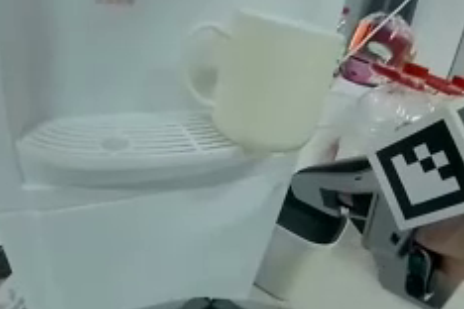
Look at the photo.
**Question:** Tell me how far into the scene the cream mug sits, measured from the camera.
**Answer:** 0.19m

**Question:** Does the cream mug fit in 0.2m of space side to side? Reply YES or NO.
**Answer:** YES

